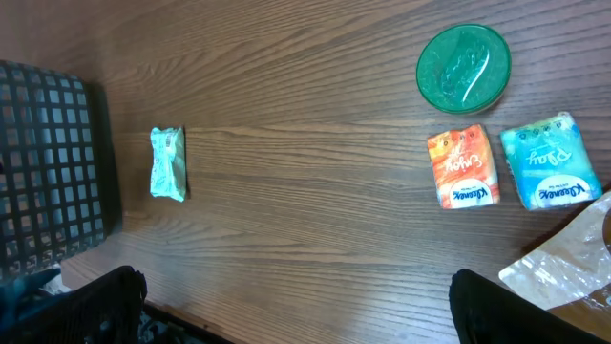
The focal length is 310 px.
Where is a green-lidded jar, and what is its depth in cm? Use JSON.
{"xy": [463, 70], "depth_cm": 23.3}
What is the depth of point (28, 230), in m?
0.519
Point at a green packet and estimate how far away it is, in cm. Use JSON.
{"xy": [168, 173], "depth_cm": 53.0}
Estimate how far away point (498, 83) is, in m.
0.222
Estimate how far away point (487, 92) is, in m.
0.226
